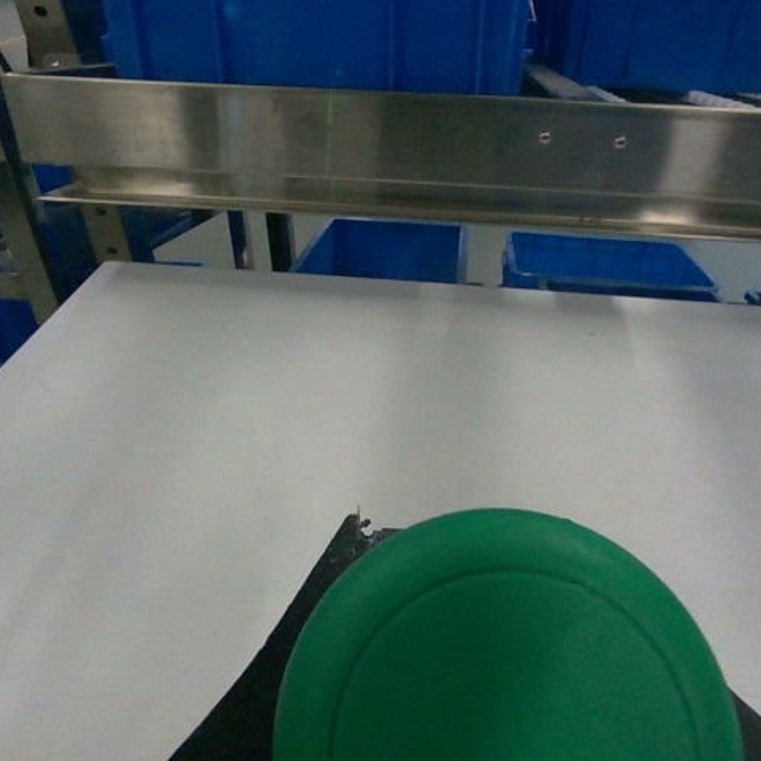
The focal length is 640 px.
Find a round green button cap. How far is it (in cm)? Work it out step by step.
Location: (509, 639)
Edges: (300, 634), (703, 634)
Span in pixels = 703 − 300 = 403 px
Real span ≈ 4.3 cm
Distance from the camera = focal length × real span / span in pixels = 640 × 4.3 / 403 = 6.8 cm
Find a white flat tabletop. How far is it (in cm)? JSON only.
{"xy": [357, 398], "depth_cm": 49.9}
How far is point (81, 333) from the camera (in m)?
0.56
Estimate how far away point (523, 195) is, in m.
0.54
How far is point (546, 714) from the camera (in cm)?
6.3
